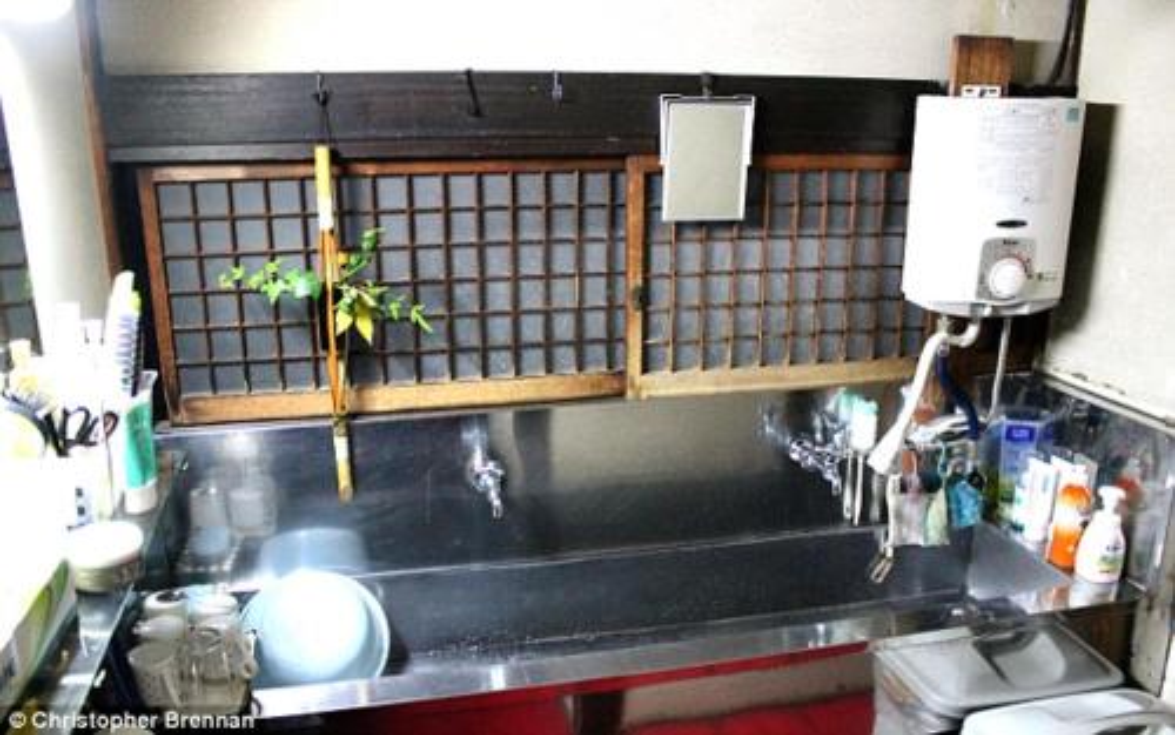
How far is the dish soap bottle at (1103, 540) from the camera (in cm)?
172.6
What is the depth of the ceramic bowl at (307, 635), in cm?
165.2
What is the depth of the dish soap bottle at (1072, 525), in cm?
179.3
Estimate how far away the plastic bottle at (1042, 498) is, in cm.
186.1
